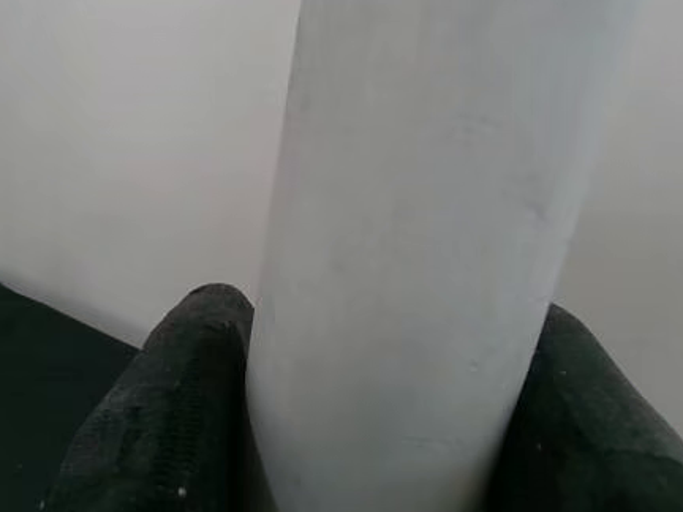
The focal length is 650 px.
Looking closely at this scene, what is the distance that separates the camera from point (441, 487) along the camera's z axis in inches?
2.76

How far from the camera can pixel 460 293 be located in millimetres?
61

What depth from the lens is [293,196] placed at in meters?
0.064

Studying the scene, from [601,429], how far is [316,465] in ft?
0.094

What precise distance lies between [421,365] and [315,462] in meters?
0.016

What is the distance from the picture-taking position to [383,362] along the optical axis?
6.3 cm

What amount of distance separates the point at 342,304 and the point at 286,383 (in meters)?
0.012

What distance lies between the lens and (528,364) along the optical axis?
73mm

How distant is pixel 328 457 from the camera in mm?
68

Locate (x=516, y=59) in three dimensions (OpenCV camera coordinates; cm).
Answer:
(1.5, -1.7, 5.6)

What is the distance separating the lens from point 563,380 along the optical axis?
7.0 cm

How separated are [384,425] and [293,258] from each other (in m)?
0.019

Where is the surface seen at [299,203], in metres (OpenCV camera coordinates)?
(-0.004, -0.005, 0.063)

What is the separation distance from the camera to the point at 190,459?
6.0cm

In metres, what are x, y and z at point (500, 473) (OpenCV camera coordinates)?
(0.018, 0.025, 0.075)

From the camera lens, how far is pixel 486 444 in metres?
0.070

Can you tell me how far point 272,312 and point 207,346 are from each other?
11mm
